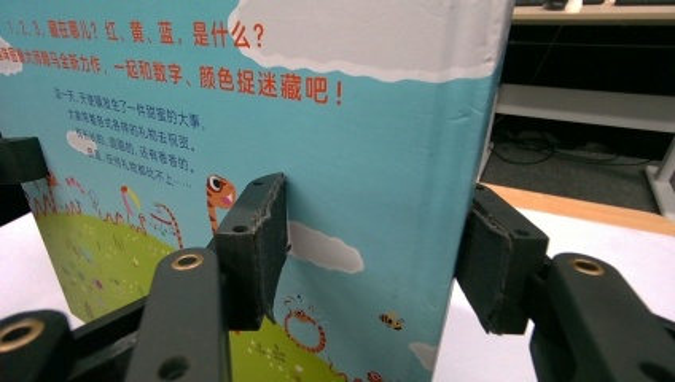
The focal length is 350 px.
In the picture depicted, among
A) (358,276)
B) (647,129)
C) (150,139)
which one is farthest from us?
(647,129)

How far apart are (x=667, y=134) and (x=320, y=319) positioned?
7.082ft

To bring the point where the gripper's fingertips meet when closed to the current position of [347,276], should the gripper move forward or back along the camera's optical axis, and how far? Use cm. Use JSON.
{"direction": "back", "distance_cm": 2.0}

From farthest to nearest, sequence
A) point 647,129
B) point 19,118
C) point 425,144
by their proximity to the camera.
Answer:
1. point 647,129
2. point 19,118
3. point 425,144

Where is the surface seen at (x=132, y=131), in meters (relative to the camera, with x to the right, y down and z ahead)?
(-0.081, -0.024, 0.137)

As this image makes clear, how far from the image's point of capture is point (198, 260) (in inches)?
2.61

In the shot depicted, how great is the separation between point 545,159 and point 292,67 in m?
2.019

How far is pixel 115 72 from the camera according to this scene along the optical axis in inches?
4.94

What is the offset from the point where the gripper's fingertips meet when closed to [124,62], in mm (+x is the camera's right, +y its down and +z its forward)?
(-81, -50, 5)

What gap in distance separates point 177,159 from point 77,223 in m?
0.141

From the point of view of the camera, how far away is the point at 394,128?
71mm

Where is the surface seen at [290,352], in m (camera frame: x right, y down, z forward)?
(-0.017, 0.060, 0.128)

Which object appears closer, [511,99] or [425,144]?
[425,144]

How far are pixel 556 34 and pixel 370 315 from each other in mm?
1888

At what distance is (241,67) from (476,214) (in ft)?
0.221

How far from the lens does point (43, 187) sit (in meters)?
0.220

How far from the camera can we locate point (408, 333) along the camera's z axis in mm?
89

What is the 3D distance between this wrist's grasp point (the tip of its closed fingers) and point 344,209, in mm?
28

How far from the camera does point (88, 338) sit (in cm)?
6.4

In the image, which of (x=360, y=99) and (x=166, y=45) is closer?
(x=360, y=99)

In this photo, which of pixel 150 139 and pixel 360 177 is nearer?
pixel 360 177

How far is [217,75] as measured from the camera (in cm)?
9.3

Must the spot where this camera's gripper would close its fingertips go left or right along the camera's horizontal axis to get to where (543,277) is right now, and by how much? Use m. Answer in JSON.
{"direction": "right", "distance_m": 0.033}

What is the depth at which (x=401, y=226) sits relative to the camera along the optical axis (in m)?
0.079

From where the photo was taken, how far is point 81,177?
0.186 meters

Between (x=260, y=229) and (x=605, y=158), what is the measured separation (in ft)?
7.121

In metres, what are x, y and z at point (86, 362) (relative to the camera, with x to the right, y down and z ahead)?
(-0.044, 0.030, 0.061)
